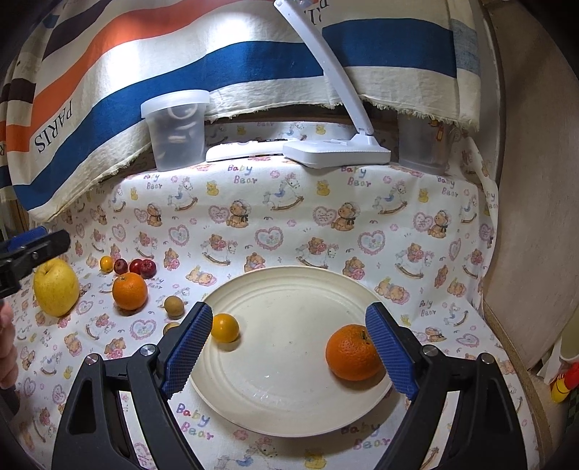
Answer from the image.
(1) Can you tell how far the big orange at (353, 353) is from the camera?
Options: 5.8 inches | 8.8 inches | 2.5 inches | 3.8 inches
Solution: 5.8 inches
(2) How far would I have to move to get from the small yellow-orange fruit at (225, 327) to the tiny orange fruit at (106, 263) in a straight line?
Options: 3.4 inches | 10.7 inches | 6.0 inches
Solution: 10.7 inches
(3) In this picture, how far from the camera is the white desk lamp at (336, 148)?
Options: 3.6 inches | 5.7 inches | 2.2 inches | 9.0 inches
Solution: 9.0 inches
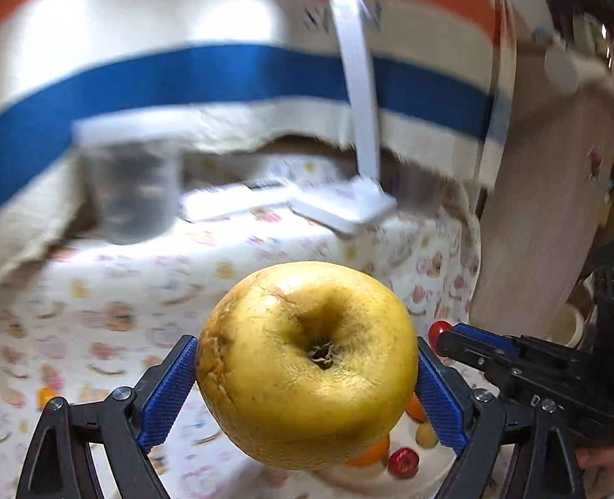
(4) Can you tell how far the large yellow apple at (308, 364) is from the camera?
Options: 6.3 inches | 1.5 inches | 3.0 inches | 12.9 inches
Solution: 3.0 inches
(5) How far would I have to move to get from the plate at (371, 482) to the spot at pixel (244, 213) in a straight line?
Options: 6.5 inches | 11.0 inches
Solution: 11.0 inches
(6) In this picture, how far from the camera is the plate at (371, 482)?
Options: 3.7 inches | 6.1 inches
Solution: 6.1 inches
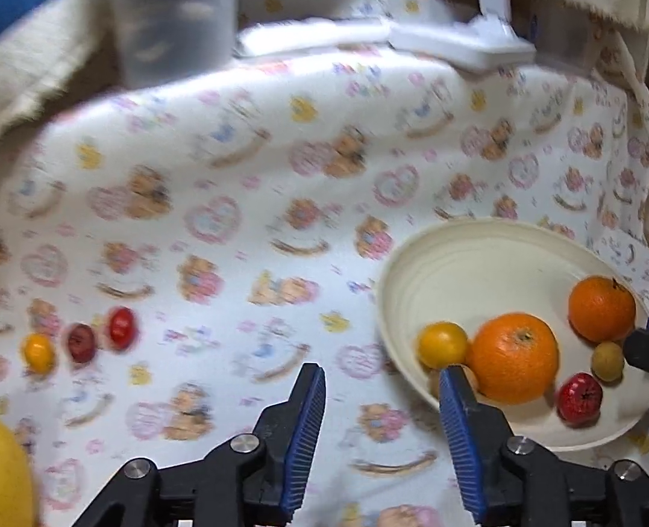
(7) Can you tell how far the printed cloth at (236, 250) is from the camera?
Options: 67.4 inches | 35.7 inches | 10.0 inches | 18.9 inches
Solution: 10.0 inches
(8) How far would I have to move to get from the spot at pixel (317, 35) to the printed cloth at (236, 250) in a straight line?
Options: 3.4 inches | 6.5 inches | 0.9 inches | 1.7 inches
Solution: 6.5 inches
(9) In this picture, how far from the camera is the spot at pixel (642, 247)?
Options: 12.4 inches | 36.5 inches | 21.2 inches
Solution: 12.4 inches
